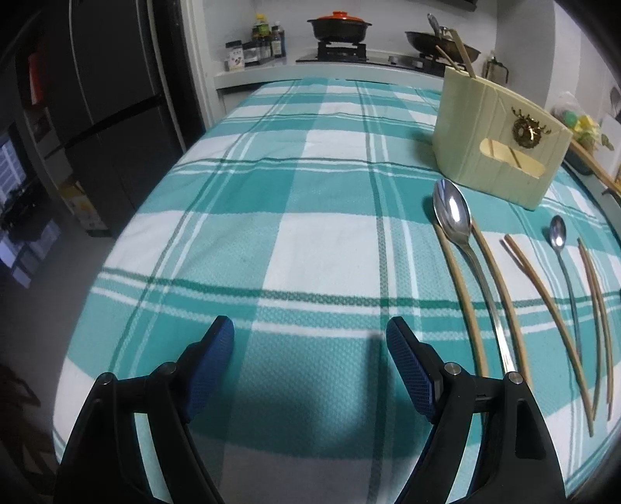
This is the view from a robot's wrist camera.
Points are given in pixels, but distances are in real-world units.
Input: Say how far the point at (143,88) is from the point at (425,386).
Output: 95.7 cm
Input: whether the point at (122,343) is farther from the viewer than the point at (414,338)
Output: yes
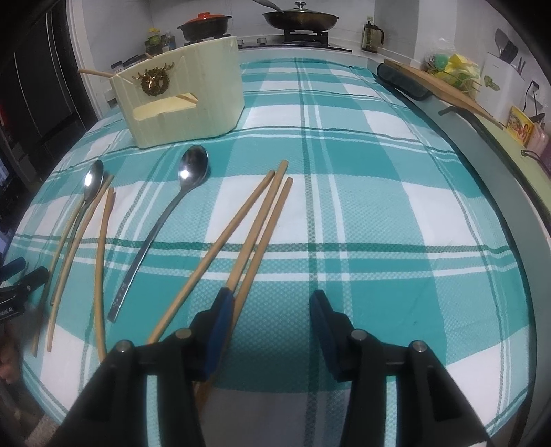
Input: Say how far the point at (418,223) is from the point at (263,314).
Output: 14.9 cm
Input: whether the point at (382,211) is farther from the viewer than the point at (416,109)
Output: no
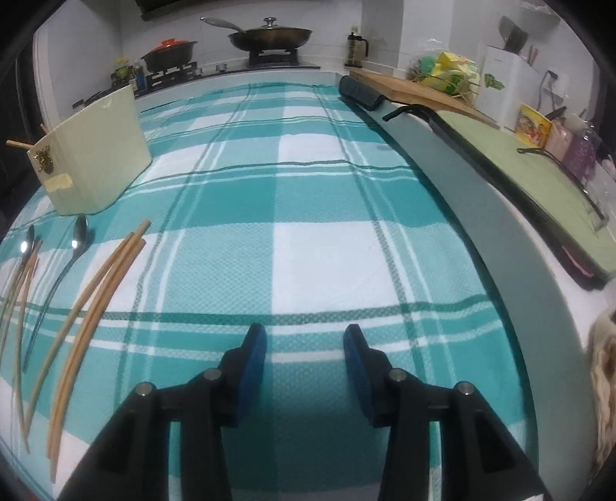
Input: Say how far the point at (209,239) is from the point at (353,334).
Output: 12.3 cm
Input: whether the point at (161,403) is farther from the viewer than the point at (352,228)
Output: no
